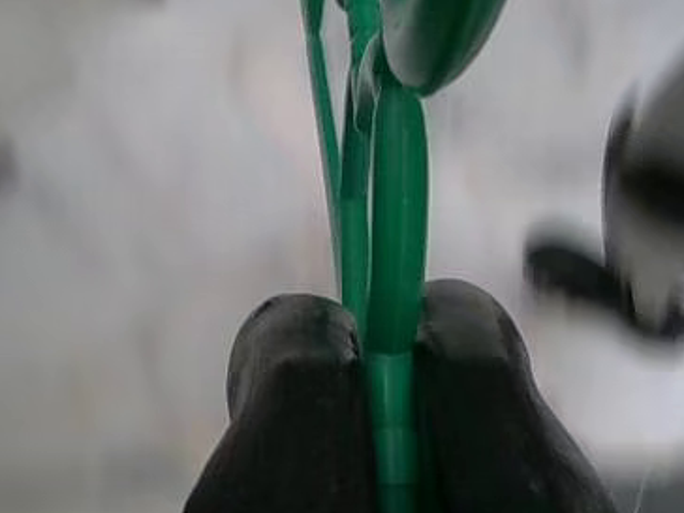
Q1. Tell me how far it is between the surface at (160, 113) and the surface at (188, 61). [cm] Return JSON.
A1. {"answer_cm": 7.1}

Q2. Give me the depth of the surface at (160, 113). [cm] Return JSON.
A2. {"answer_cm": 87.3}

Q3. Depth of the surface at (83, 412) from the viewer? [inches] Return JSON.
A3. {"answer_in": 32.1}

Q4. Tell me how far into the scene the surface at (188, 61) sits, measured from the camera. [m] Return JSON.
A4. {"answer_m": 0.885}

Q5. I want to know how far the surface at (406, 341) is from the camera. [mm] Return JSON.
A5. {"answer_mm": 81}

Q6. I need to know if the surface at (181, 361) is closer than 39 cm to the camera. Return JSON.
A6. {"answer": false}

